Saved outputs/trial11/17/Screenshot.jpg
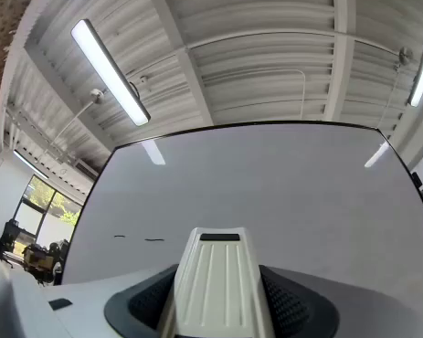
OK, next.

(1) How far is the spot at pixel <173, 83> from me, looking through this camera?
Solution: roughly 4.4 ft
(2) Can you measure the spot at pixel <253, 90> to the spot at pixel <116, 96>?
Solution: roughly 4.3 ft
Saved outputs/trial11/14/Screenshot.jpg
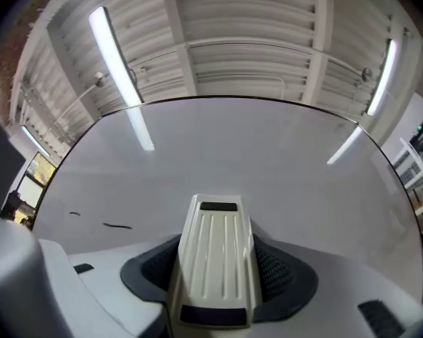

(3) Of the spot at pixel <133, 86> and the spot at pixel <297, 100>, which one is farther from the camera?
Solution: the spot at pixel <297, 100>
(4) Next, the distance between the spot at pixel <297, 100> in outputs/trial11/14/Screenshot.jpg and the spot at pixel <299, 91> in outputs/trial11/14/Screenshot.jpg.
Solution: roughly 0.4 ft
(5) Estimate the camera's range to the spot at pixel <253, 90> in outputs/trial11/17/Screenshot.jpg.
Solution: roughly 4.3 ft
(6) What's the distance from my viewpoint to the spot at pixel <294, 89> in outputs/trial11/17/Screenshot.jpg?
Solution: roughly 4.0 ft
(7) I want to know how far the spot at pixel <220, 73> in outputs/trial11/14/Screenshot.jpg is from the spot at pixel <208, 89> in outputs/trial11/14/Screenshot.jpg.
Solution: roughly 0.8 ft
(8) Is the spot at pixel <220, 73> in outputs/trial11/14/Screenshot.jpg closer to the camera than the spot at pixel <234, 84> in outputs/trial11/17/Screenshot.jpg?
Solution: yes
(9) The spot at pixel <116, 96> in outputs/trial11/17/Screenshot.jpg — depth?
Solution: roughly 3.6 ft
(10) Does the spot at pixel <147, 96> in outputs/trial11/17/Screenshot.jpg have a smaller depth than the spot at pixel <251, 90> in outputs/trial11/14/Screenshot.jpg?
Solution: no
